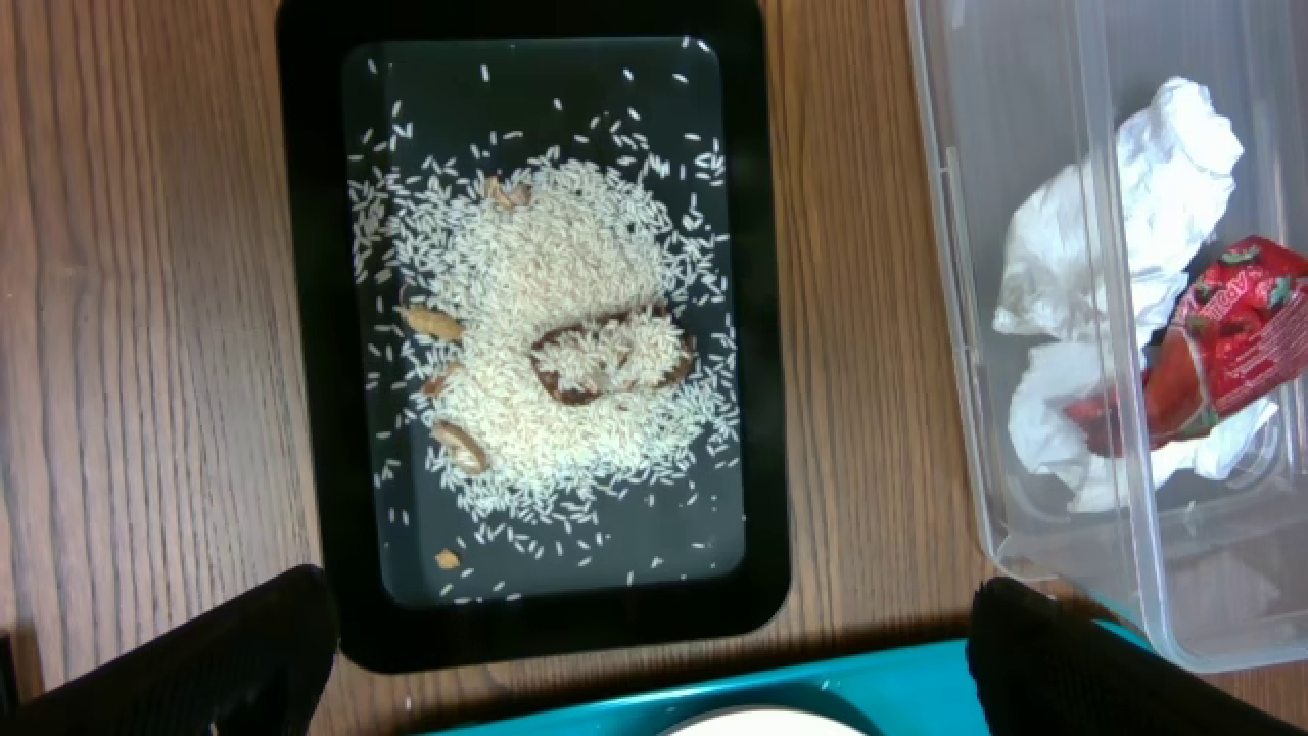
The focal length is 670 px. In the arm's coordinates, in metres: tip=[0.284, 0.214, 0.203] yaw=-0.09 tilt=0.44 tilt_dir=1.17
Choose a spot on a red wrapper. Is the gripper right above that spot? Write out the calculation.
Red wrapper: pixel (1233, 354)
Where the gripper would land: (588, 428)
Error right in the picture ≈ 0.292 m
Error up in the picture ≈ 0.037 m
Picture right, in the arm's axes = (cos(yaw), sin(yaw)) = (cos(-0.09), sin(-0.09)) = (0.996, -0.090)
Picture up, in the arm's axes = (-sin(yaw), cos(yaw)) = (0.090, 0.996)
Move = error right × picture right + error up × picture up = 0.292 × (0.996, -0.090) + 0.037 × (0.090, 0.996) = (0.294, 0.011) m
Goal = tip + move = (0.284, 0.214) + (0.294, 0.011) = (0.578, 0.225) m
Distance to move = √(0.294² + 0.011²) = 0.294 m
Lined up (within 0.02 m)? 0.294 ≥ 0.02, so no
